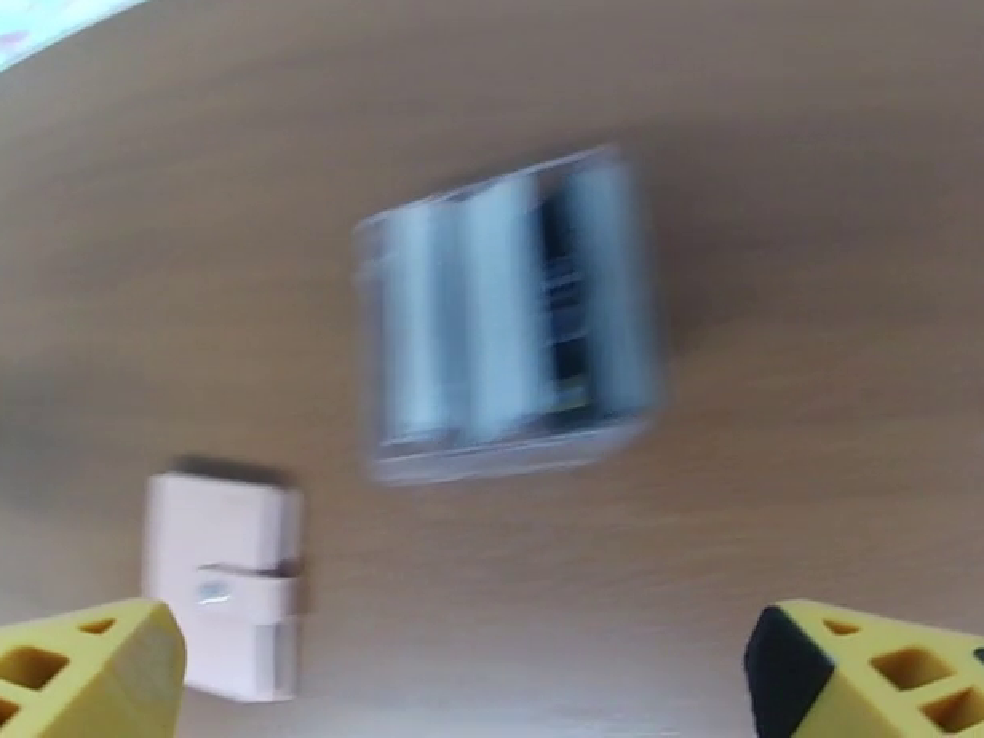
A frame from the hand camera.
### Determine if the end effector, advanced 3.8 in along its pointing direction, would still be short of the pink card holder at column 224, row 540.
Yes.

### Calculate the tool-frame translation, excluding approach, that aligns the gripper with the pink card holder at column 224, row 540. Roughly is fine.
Left: 0.13 m, down: 0.15 m.

